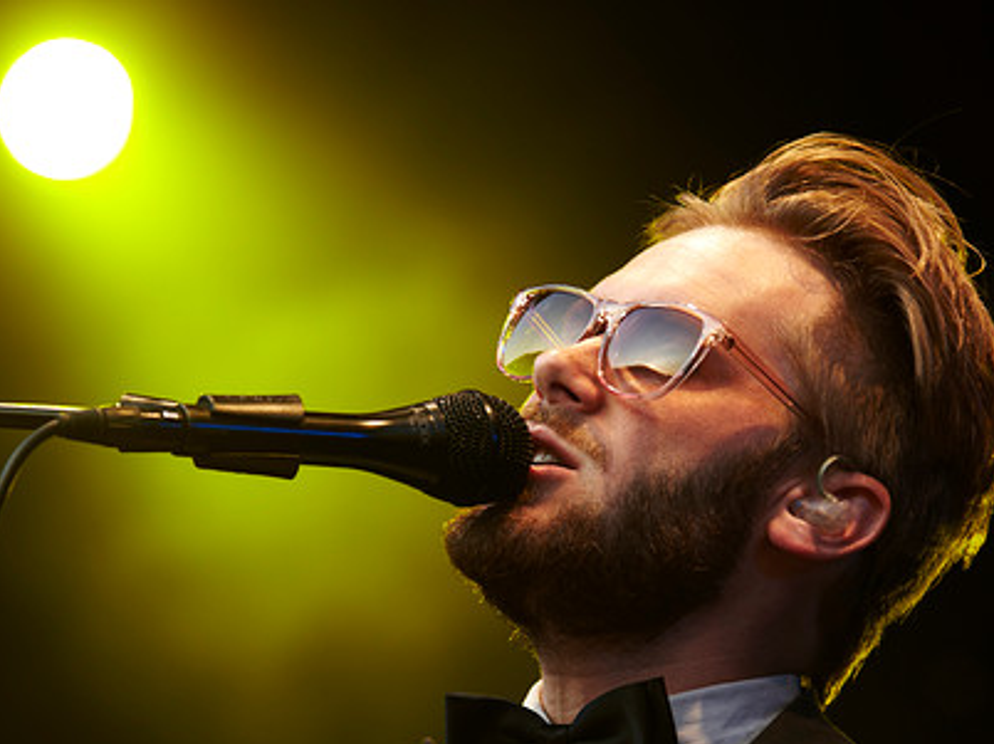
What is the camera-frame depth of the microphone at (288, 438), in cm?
281.6
